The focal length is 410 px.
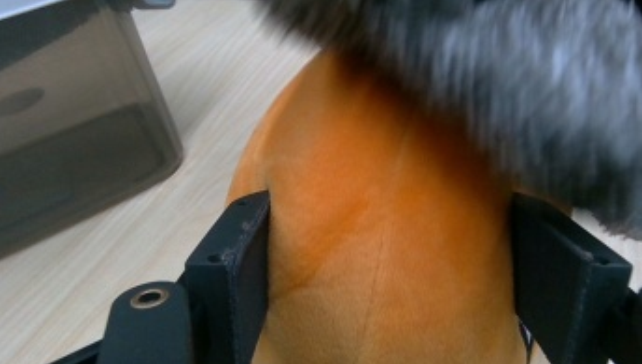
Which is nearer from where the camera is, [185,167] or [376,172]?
[376,172]

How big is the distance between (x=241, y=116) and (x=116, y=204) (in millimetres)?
108

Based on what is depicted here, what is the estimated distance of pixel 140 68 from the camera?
23.6cm

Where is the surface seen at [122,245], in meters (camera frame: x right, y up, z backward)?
(-0.115, -0.037, -0.242)

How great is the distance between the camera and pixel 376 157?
0.082 meters

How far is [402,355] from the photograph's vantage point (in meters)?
0.076

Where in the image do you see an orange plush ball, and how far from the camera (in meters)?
[385, 249], 0.078 meters

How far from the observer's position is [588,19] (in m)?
0.077

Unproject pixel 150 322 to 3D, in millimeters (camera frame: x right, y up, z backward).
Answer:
(-25, -21, -61)

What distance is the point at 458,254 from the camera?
0.262ft

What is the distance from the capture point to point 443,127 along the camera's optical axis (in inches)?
3.22

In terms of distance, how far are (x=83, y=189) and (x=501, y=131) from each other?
9.79 inches

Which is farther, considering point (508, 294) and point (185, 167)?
point (185, 167)

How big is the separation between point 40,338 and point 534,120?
0.239 metres

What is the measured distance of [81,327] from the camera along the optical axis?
207 mm

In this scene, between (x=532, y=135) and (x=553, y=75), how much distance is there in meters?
0.012

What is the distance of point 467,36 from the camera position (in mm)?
77

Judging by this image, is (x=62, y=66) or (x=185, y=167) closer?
(x=62, y=66)
